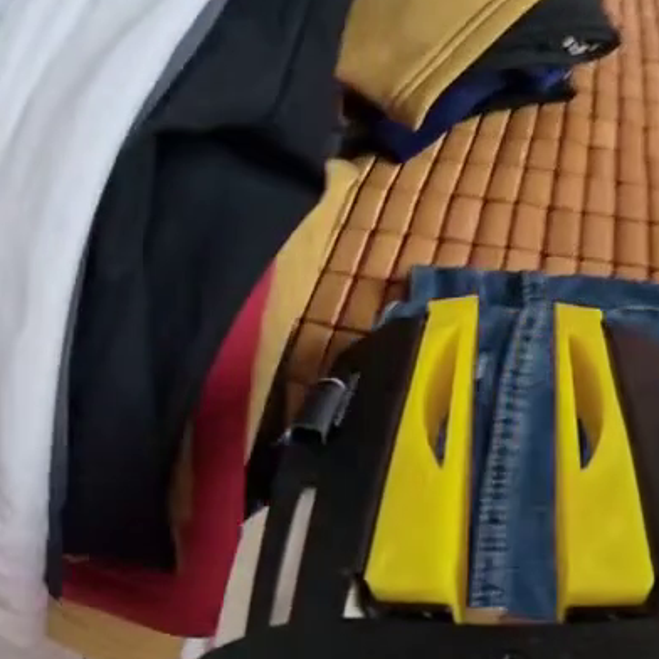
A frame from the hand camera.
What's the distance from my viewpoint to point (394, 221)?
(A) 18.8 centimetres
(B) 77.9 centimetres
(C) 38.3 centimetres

C

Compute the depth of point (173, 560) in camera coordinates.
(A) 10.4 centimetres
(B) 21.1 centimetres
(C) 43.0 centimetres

B

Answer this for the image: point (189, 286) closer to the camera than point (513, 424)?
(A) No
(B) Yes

B

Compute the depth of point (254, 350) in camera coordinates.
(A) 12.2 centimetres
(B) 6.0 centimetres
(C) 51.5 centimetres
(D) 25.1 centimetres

D

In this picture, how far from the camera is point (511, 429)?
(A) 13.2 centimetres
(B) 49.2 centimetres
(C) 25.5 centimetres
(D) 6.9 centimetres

C

